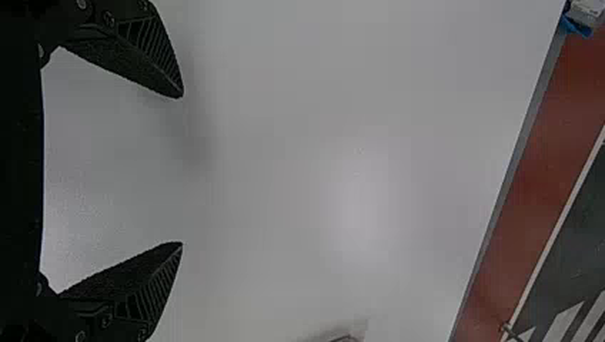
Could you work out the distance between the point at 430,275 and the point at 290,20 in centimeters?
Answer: 35.0
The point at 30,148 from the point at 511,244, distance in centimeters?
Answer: 275.7
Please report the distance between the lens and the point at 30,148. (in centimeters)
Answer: 9.9
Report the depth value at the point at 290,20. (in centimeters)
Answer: 19.7
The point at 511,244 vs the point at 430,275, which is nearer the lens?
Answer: point at 430,275
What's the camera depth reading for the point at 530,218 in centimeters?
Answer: 221.8
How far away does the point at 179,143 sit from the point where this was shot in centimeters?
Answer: 19.9
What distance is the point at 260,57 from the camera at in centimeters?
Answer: 19.9
